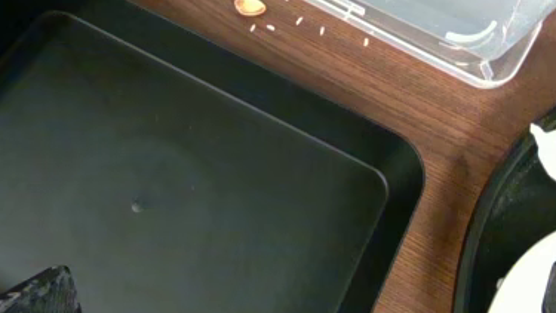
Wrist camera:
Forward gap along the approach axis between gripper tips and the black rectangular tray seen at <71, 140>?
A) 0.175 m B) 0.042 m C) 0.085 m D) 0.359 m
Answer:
A
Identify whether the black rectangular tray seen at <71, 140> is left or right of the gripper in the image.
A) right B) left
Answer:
B
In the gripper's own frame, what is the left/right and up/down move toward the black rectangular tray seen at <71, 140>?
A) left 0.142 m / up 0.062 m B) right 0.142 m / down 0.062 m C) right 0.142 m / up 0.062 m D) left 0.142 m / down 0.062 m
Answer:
D
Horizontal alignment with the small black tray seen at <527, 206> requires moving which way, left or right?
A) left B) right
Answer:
B
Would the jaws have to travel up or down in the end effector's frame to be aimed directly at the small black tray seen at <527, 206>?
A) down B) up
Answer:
A
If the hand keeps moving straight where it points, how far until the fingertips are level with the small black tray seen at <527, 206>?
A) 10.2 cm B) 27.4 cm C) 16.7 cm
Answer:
C
